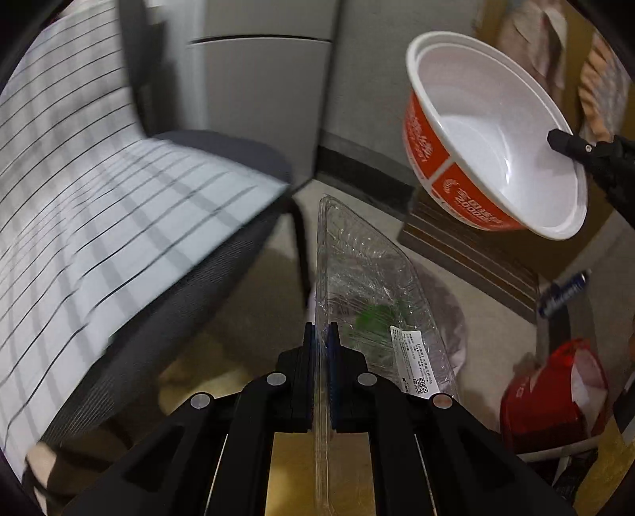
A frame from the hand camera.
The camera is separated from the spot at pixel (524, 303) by 76.0 cm.
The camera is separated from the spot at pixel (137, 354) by 11.2 cm.
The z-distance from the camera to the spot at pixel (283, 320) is 62.9 cm.
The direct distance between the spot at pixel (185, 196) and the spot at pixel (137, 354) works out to 13.5 cm.
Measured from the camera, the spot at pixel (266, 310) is 63.8 cm away.
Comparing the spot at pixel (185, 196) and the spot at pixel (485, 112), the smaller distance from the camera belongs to the spot at pixel (485, 112).
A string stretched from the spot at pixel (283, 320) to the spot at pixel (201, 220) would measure 49.3 cm.
